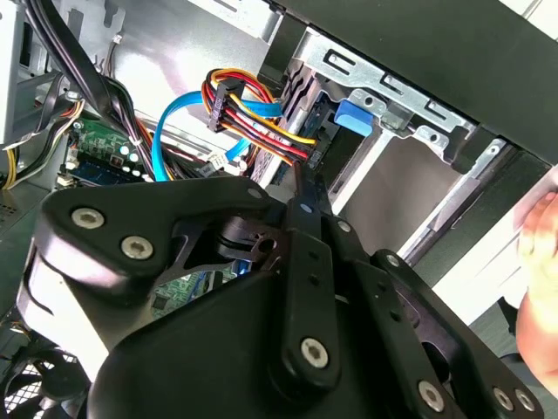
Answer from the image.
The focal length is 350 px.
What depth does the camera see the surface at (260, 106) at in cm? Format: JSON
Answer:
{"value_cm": 19.0}
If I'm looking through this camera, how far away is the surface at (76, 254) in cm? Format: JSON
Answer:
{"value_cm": 6.5}
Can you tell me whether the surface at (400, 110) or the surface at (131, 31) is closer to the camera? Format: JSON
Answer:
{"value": "surface at (400, 110)"}
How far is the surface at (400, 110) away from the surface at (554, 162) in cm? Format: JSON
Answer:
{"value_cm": 6.8}
